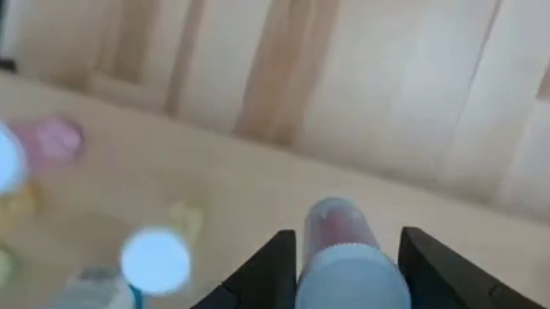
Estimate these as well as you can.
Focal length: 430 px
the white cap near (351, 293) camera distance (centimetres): 9
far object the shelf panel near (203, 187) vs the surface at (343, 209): shelf panel near (203, 187)
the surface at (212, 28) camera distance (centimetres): 26
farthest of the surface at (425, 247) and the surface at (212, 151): surface at (212, 151)
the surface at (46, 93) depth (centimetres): 22
